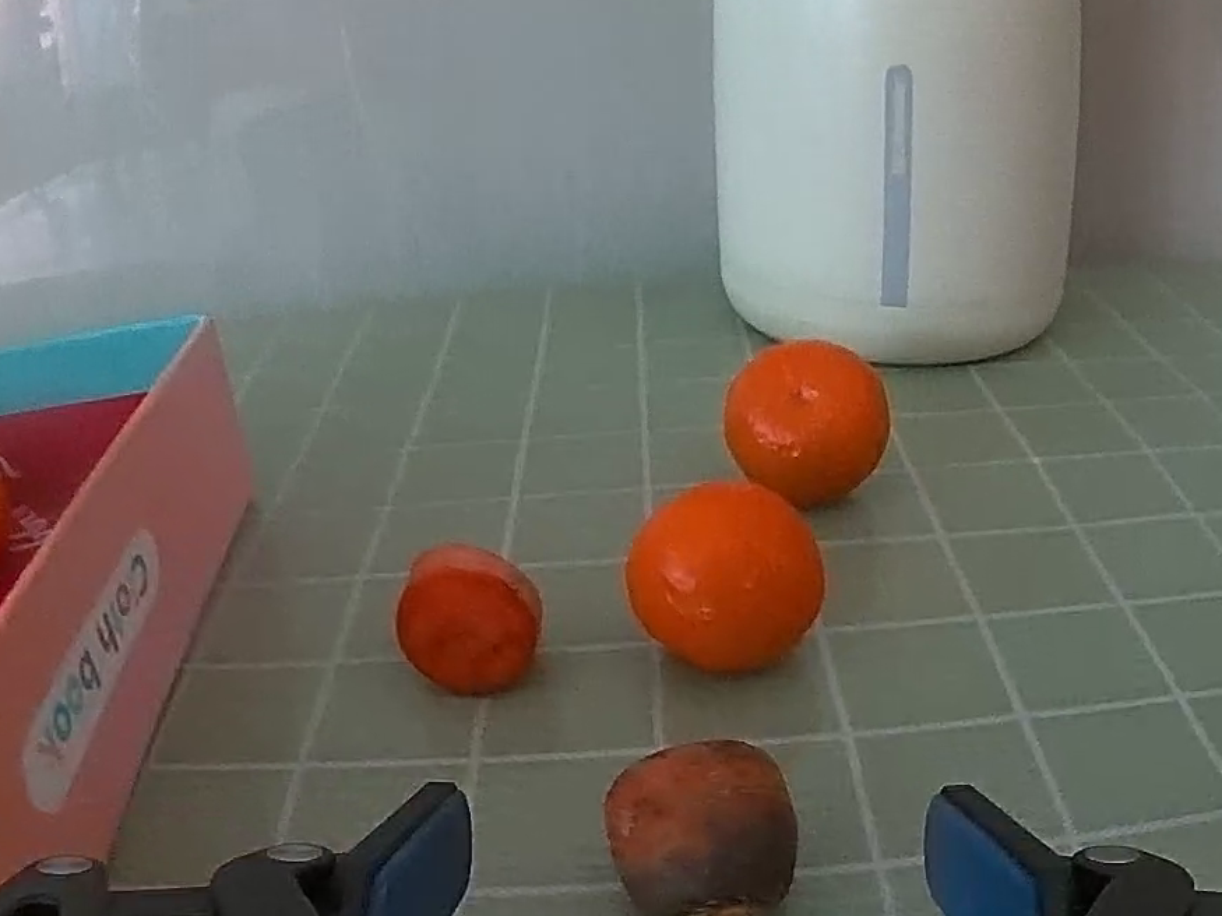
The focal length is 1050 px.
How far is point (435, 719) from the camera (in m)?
0.210
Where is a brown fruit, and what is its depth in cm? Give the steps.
Position in the image: (701, 852)
Opposite edges: (611, 856), (797, 817)
Size in pixels = √((797 − 611)² + (856 − 817)²) = 190 px
Physical size ≈ 2.9 cm
Depth = focal length × physical size ÷ size in pixels = 1050 × 2.9 ÷ 190 = 16.0 cm
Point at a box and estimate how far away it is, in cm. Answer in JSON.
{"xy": [101, 622], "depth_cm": 18.2}
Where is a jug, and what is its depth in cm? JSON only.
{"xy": [897, 49], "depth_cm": 28.3}
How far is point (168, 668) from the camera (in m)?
0.217
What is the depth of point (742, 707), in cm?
21.1
